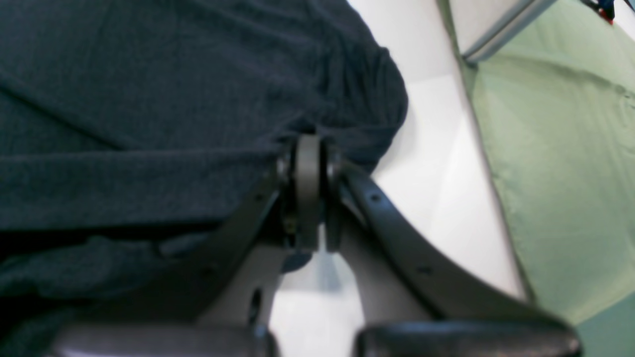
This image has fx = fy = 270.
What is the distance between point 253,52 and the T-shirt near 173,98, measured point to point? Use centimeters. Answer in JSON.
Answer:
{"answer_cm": 7}
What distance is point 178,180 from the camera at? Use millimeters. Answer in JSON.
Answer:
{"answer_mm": 143}
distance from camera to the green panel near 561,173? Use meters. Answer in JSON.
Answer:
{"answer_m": 0.28}
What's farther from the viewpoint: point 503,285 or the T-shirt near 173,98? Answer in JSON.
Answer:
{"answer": "point 503,285"}
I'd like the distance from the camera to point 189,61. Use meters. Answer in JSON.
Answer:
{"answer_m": 0.19}
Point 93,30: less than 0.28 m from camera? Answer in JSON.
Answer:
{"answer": true}
